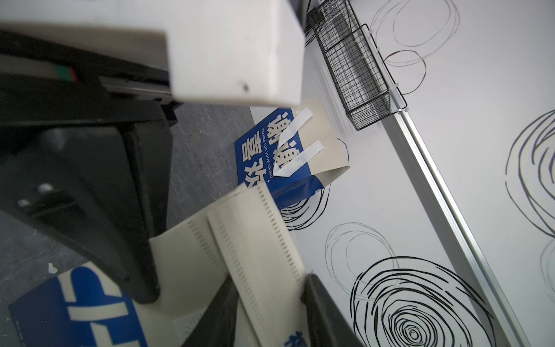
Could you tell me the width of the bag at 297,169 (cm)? 26 cm
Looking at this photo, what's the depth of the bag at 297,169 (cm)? 41 cm
